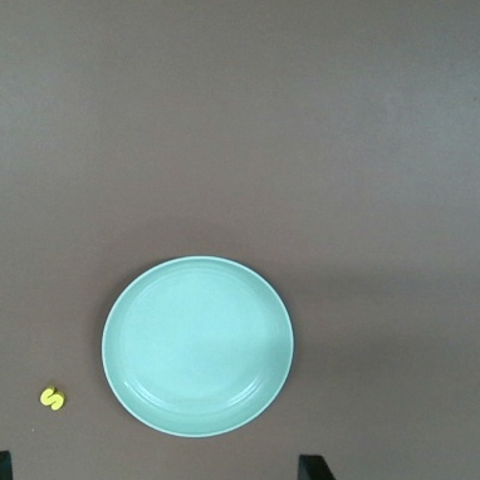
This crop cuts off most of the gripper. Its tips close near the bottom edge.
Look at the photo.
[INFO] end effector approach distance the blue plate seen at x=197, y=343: 35.9 centimetres
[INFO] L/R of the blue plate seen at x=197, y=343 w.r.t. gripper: right
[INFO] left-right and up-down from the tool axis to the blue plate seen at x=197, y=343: right by 2.1 centimetres and down by 4.2 centimetres
